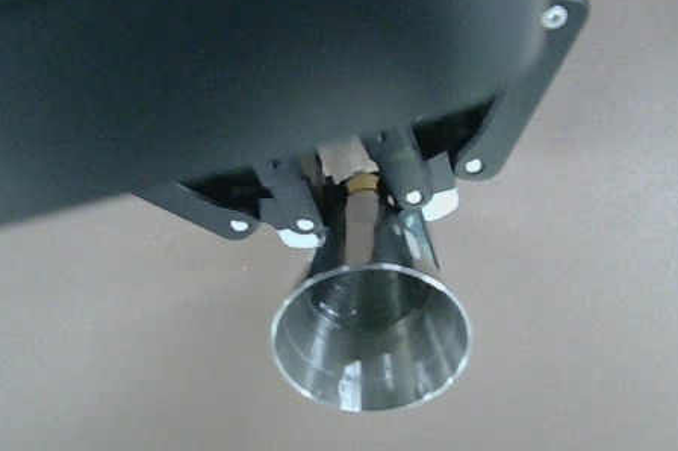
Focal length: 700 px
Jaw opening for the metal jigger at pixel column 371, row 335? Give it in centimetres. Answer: Maybe 4.3 cm.
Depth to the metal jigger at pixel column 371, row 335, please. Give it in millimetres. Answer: Depth: 191 mm.
